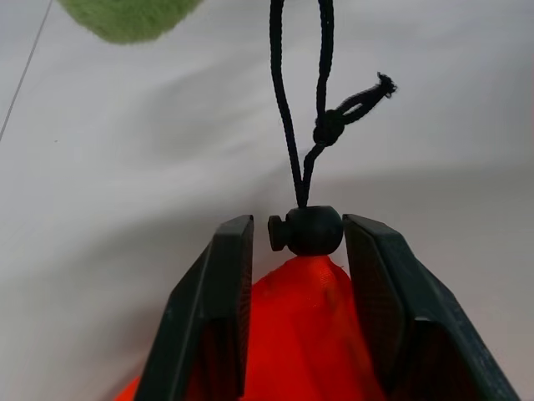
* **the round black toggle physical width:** 1.5 cm
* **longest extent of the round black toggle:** 2.3 cm
